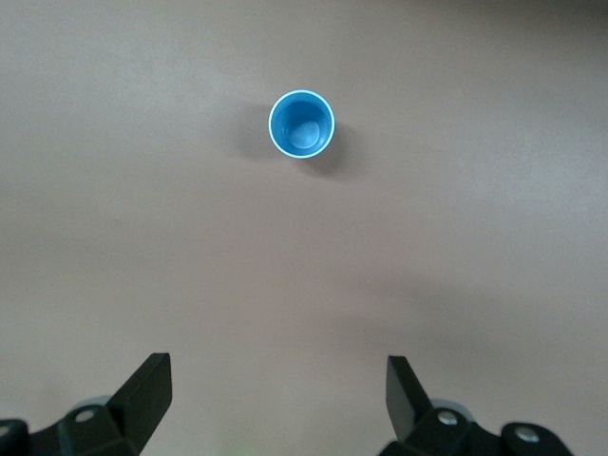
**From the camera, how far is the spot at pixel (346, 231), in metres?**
0.56 metres

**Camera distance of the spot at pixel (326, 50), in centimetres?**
52 centimetres

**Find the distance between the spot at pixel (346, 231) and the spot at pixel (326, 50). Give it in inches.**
10 inches

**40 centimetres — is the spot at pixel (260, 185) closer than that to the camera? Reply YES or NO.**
NO

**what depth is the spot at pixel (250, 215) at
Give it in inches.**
22 inches

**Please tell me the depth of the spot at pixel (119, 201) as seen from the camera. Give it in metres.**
0.56 metres

